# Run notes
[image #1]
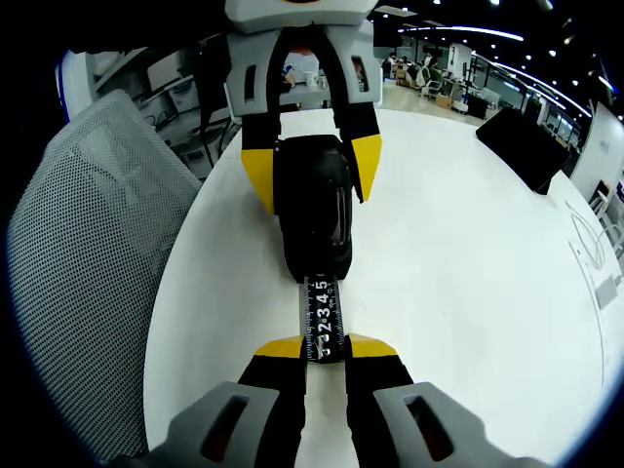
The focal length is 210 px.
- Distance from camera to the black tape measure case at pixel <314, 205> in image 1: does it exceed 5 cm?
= Yes
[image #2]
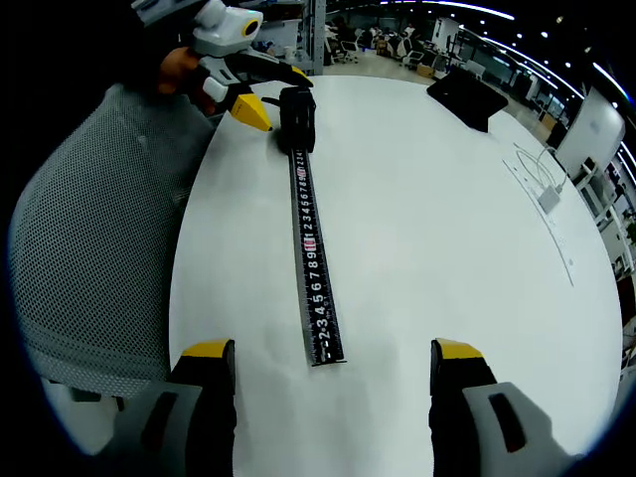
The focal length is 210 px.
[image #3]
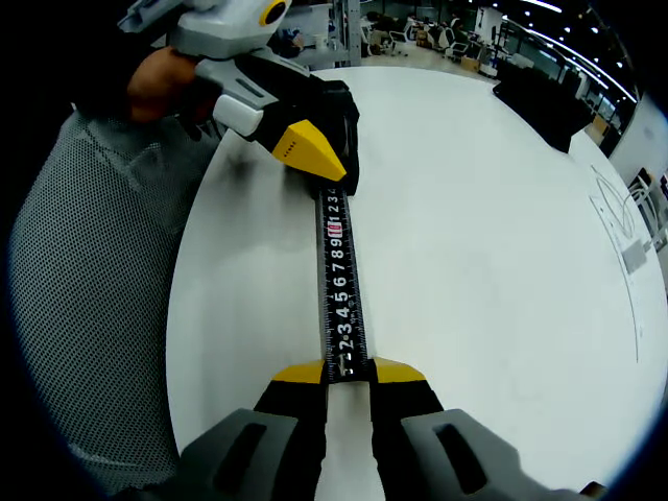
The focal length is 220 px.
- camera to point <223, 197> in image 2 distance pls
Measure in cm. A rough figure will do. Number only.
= 23
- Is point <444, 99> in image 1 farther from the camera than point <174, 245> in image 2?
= Yes
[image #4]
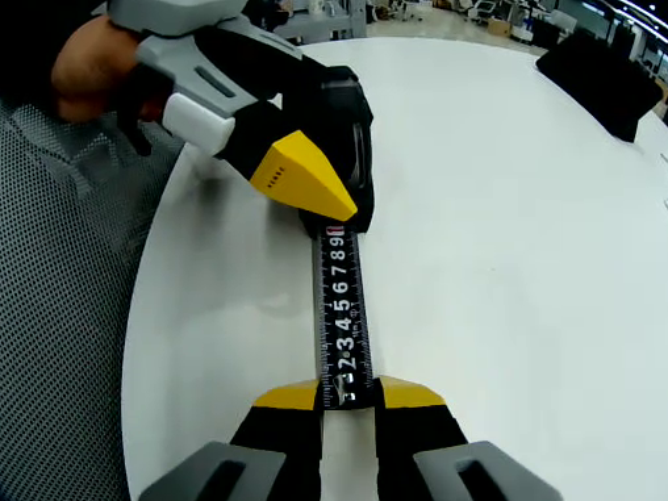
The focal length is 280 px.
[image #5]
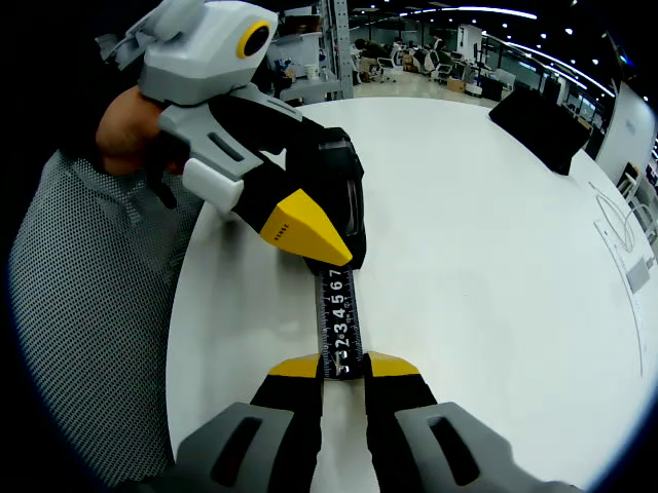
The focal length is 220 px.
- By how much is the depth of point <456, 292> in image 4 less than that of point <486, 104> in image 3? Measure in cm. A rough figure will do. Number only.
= 14
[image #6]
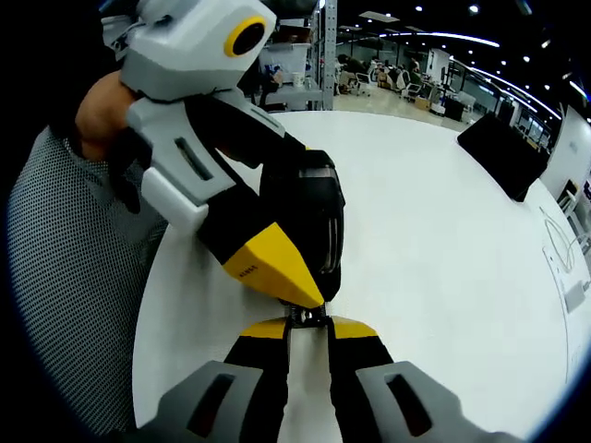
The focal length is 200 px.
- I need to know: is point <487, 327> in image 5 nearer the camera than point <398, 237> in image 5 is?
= Yes
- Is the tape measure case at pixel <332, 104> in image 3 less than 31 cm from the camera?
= Yes
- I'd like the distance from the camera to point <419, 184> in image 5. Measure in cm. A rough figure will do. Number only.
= 21
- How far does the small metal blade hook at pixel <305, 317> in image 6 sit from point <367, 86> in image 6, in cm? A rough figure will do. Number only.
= 524
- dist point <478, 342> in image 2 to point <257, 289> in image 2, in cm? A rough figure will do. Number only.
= 22
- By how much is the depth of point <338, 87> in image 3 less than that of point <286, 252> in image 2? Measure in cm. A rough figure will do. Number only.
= 7
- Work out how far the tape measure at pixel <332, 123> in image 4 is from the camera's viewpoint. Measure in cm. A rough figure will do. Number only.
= 12
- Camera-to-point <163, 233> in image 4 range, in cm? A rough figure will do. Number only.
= 19
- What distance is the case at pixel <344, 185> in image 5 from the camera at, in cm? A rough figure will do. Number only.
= 11
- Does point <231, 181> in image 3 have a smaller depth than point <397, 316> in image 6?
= No
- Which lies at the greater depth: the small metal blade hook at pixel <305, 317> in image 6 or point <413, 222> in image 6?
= point <413, 222> in image 6
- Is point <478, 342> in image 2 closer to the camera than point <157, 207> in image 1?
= Yes
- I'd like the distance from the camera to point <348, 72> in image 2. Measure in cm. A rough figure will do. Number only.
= 255
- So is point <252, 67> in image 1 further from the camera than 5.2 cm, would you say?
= Yes
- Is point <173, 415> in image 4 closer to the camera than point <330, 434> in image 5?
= No
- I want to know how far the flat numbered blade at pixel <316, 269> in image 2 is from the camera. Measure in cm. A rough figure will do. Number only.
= 17
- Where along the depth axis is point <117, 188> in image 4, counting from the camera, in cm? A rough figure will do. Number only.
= 19
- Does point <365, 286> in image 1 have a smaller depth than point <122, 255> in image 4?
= Yes
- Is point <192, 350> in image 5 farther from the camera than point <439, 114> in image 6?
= No
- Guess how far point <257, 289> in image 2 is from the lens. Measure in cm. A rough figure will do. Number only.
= 18
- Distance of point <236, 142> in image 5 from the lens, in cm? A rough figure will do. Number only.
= 10
